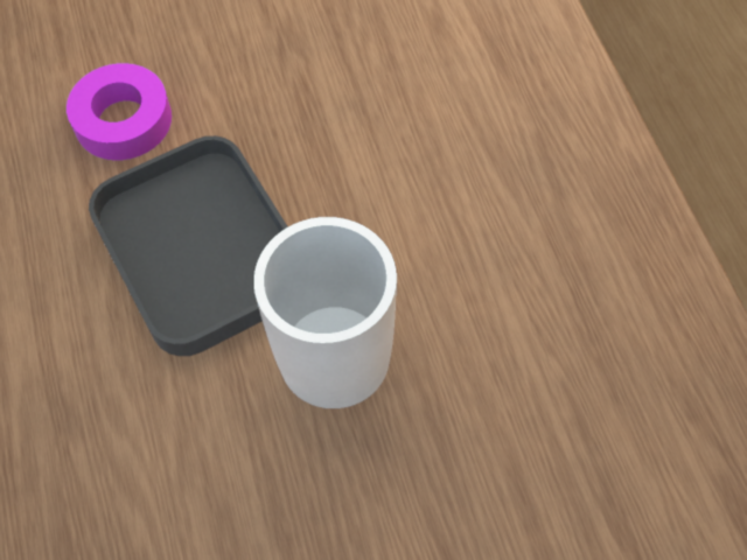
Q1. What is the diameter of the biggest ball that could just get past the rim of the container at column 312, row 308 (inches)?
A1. 2.3

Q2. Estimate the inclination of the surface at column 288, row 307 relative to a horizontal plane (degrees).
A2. 87

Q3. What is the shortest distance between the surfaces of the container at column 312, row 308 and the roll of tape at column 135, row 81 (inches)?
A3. 6.1

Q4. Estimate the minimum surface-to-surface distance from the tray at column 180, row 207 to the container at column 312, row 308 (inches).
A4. 0.3

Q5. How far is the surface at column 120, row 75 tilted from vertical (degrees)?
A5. 90

